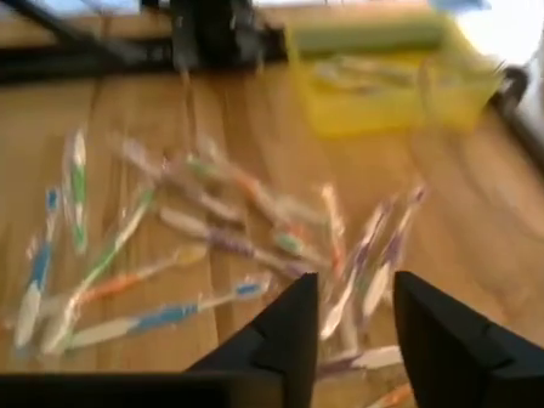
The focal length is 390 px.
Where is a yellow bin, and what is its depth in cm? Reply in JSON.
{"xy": [396, 41], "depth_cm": 61.0}
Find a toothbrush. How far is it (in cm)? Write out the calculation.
Location: (124, 327)
Edges: (68, 344), (268, 284)
Size in pixels = √((268 − 68)² + (344 − 284)²) = 209 px
Physical size ≈ 17.1 cm
Distance = focal length × physical size / size in pixels = 390 × 17.1 / 209 = 31.9 cm
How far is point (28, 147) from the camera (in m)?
0.45
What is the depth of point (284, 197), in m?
0.43
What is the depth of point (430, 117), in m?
0.51
